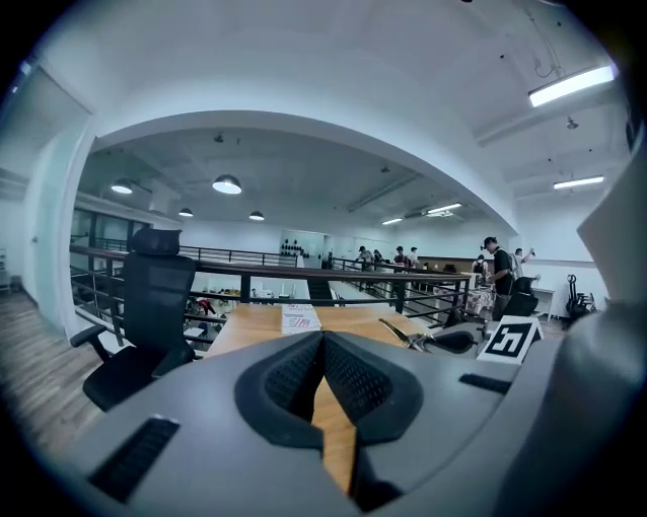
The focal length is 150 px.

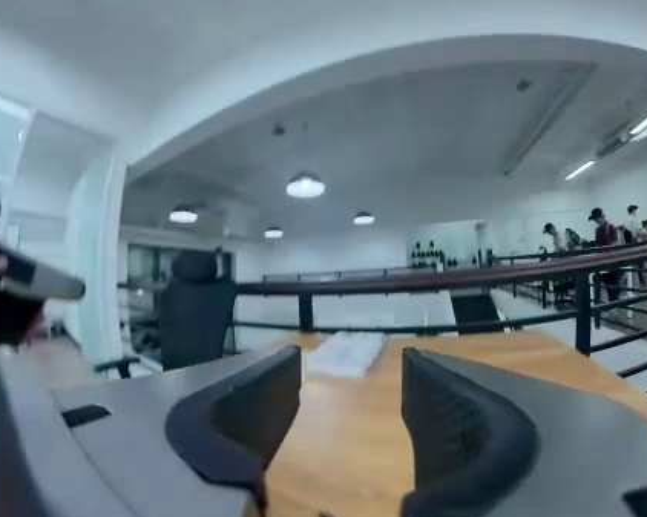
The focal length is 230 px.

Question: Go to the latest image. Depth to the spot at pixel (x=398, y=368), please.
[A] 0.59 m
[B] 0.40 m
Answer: [A] 0.59 m

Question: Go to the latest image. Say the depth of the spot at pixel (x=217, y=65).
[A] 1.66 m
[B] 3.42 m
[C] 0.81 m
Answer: [A] 1.66 m

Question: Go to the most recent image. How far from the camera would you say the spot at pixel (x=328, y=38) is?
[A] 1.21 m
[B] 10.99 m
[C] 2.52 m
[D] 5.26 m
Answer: [A] 1.21 m

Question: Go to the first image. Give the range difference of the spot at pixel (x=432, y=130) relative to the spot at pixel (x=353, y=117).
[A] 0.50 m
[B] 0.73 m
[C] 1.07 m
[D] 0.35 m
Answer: [D] 0.35 m

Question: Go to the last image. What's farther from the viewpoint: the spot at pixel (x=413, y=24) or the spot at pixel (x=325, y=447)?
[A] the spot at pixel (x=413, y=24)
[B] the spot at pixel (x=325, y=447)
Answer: [A] the spot at pixel (x=413, y=24)

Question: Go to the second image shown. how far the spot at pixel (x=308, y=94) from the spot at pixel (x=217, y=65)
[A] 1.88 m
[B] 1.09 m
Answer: [B] 1.09 m

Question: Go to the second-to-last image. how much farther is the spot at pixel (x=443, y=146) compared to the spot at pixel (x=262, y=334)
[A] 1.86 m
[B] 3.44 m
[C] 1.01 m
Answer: [C] 1.01 m

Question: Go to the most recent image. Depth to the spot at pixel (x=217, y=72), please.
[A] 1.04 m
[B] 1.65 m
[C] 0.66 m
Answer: [B] 1.65 m

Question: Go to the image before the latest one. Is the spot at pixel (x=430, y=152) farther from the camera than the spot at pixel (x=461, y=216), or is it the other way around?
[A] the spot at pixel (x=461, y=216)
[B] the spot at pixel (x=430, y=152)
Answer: [A] the spot at pixel (x=461, y=216)

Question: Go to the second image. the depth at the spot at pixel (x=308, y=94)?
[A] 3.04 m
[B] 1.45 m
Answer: [B] 1.45 m

